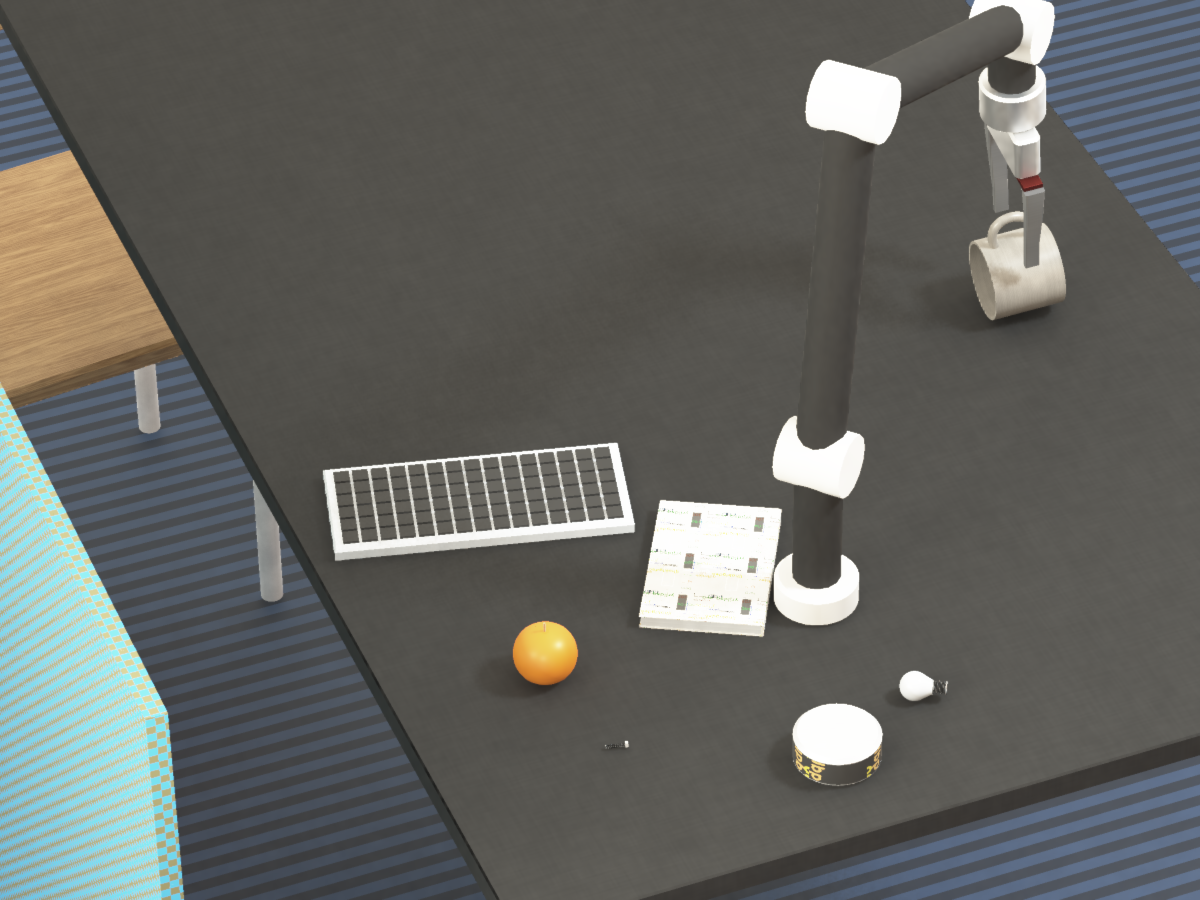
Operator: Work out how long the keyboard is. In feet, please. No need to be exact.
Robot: 1 foot
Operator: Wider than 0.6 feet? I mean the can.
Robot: no
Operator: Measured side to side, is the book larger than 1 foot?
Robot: no
